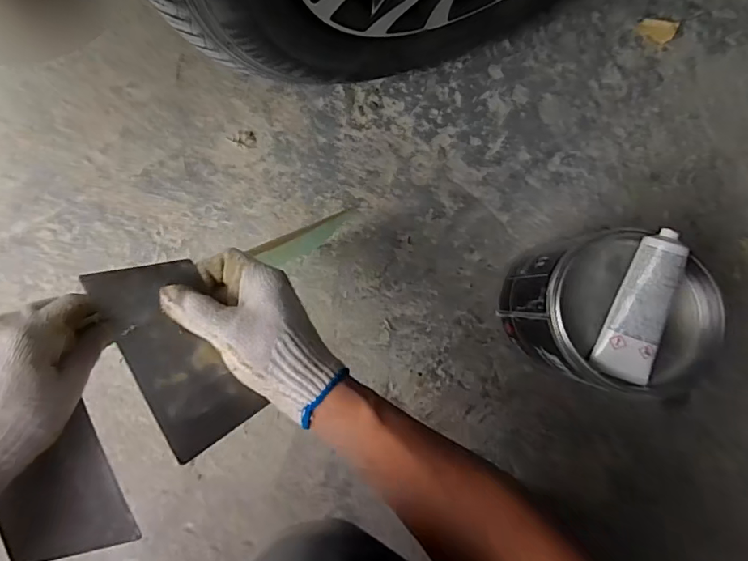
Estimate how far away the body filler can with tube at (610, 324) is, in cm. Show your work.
Opposite edges: (496, 312), (725, 312)
Real size ≈ 24.2 cm
Apparent size = 725 - 496 = 229 px
Focal length ≈ 470 px
Depth = focal length × real size / apparent size = 470 × 24.2 / 229 = 49.7 cm
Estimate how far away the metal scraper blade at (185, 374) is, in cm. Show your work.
Opposite edges: (131, 267), (224, 438)
Real size ≈ 13.8 cm
Apparent size = √((224 - 131)² + (438 - 267)²) = 195 px
Depth = focal length × real size / apparent size = 470 × 13.8 / 195 = 33.3 cm
